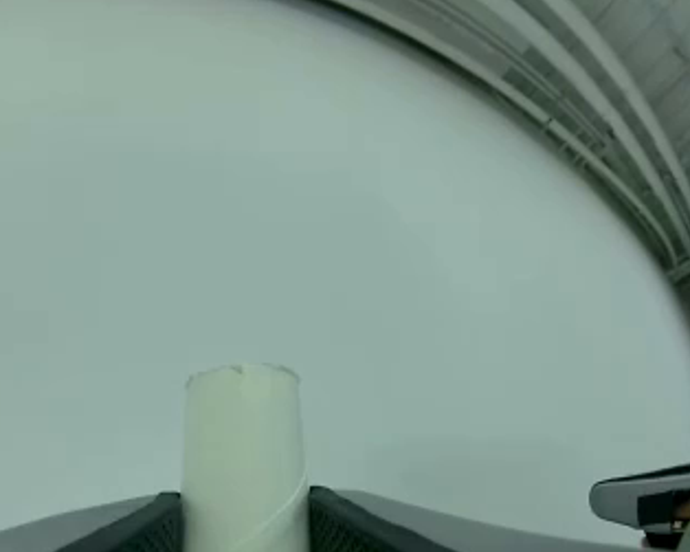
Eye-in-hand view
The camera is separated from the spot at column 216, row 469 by 9.0 centimeters.
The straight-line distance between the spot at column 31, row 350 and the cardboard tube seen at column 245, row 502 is 23.5 centimeters.
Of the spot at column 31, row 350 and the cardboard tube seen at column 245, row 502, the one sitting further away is the spot at column 31, row 350.
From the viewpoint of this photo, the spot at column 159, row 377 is 22.8 centimeters away.
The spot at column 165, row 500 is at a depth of 7.8 centimeters.
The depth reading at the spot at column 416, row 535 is 7.2 centimeters.
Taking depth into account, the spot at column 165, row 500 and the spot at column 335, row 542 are 5.6 centimeters apart.
